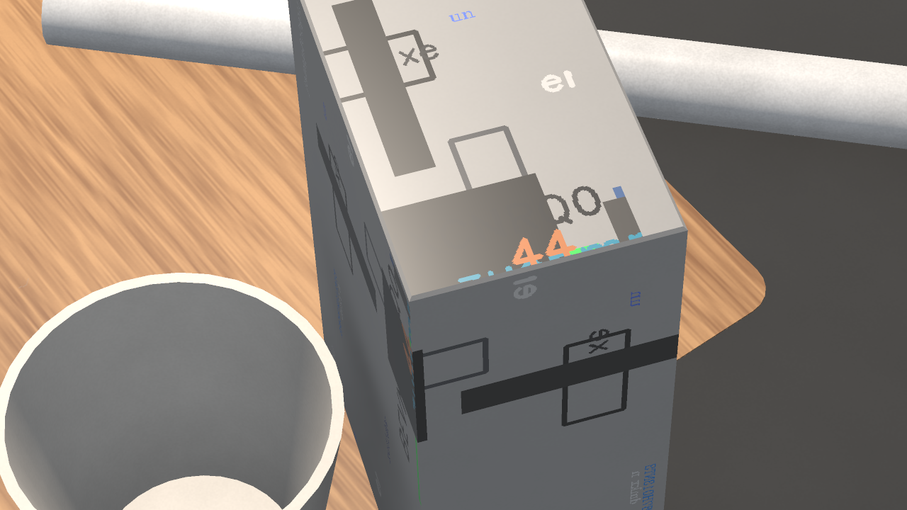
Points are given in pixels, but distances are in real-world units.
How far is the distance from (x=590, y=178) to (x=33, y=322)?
0.788 feet

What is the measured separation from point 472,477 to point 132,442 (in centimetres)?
12.4

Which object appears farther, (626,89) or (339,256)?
(626,89)

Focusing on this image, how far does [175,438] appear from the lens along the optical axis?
69.4 cm

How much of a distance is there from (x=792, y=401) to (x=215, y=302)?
0.171 meters

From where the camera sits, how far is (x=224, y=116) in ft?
2.582

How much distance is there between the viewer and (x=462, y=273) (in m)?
0.544

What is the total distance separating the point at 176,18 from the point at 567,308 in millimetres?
260

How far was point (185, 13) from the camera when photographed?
0.781 meters

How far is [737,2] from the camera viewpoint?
81.1 cm

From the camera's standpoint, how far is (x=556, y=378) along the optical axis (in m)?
0.581

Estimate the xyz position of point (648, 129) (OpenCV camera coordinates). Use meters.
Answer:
(0.059, -0.038, 0.781)

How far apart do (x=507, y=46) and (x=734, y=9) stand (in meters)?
0.242

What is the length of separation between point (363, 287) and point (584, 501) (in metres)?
0.077

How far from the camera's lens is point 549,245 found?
0.548 meters

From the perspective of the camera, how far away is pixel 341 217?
61.8 centimetres

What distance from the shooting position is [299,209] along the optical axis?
0.765m

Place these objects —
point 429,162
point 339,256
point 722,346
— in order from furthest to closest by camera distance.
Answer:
point 722,346, point 339,256, point 429,162

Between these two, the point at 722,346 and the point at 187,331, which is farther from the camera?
the point at 722,346

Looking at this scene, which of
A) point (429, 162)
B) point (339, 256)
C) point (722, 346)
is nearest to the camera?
point (429, 162)

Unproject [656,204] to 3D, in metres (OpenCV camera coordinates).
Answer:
(0.044, -0.011, 0.554)

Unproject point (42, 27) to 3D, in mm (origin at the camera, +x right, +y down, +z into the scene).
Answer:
(-126, -70, 789)
